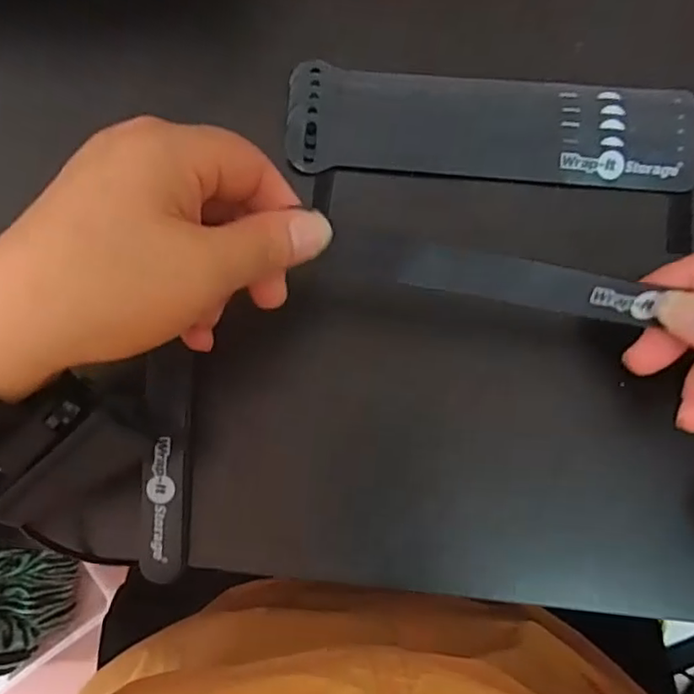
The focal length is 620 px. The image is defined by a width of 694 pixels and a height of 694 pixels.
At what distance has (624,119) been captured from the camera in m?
0.320

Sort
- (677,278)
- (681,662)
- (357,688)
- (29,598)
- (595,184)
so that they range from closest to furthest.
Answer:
1. (357,688)
2. (677,278)
3. (595,184)
4. (681,662)
5. (29,598)

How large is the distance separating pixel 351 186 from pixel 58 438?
188mm

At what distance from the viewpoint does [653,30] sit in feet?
1.494

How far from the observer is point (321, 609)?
34.2 cm

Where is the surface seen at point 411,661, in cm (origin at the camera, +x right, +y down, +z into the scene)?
(2.7, 13.3, 25.5)

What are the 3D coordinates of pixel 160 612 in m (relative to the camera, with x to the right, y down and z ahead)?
(-0.128, 0.182, 0.405)

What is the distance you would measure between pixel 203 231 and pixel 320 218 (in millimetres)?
54

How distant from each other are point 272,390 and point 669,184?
0.230m

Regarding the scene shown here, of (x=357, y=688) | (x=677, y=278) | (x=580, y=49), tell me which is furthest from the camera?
(x=580, y=49)

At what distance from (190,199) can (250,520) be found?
8.43 inches

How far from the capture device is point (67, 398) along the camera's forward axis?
22.3 centimetres

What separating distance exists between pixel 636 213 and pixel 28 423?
11.43 inches

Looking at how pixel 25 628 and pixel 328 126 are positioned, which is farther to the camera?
pixel 25 628

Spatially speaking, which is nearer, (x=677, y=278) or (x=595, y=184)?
(x=677, y=278)

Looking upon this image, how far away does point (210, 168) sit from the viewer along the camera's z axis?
0.721 feet

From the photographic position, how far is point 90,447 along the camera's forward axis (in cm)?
22.9

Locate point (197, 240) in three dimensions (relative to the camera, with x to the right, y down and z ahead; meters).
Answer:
(-0.051, -0.036, 0.210)

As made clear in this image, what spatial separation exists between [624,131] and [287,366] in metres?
0.210

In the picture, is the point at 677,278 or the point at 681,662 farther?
the point at 681,662

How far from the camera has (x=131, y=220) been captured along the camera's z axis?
0.199 meters

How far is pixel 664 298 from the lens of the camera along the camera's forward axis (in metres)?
0.265

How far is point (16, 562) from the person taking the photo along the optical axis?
849 millimetres
